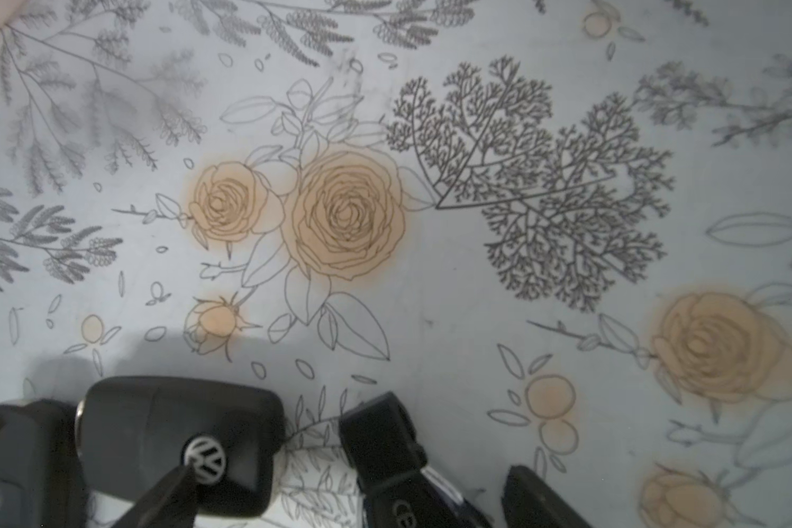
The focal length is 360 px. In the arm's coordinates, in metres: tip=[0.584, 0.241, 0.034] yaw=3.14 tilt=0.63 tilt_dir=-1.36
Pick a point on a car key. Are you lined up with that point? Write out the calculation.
Car key: pixel (419, 521)
Spot straight below the gripper: (353, 483)
Gap right in the image ≈ 0.017 m
Gap up in the image ≈ -0.006 m
Image right, in the arm's axes = (cos(yaw), sin(yaw)) = (cos(3.14), sin(3.14)) = (-1.000, 0.002)
Image up, in the arm's axes = (-sin(yaw), cos(yaw)) = (-0.002, -1.000)
Move = gap right × image right + gap up × image up = 0.017 × (-1.000, 0.002) + (-0.006) × (-0.002, -1.000) = (-0.017, 0.006) m
Target = tip + move = (0.584, 0.241) + (-0.017, 0.006) = (0.567, 0.247) m
Length of the move = √((-0.017)² + 0.006²) = 0.018 m
Lined up (within 0.02 m)? 0.018 < 0.02, so yes
